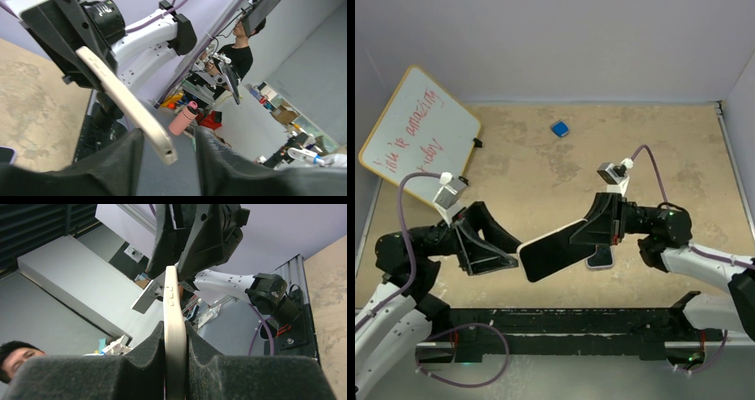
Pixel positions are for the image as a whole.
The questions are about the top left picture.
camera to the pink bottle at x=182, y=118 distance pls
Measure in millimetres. ~809 millimetres.
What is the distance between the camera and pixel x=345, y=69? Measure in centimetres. ~240.6 centimetres.
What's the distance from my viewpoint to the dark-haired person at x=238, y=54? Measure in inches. ~62.0 inches.
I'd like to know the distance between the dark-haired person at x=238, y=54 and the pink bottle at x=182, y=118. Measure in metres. ~1.033 metres.
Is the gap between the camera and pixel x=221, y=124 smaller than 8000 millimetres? Yes.
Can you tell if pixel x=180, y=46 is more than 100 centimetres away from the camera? No.
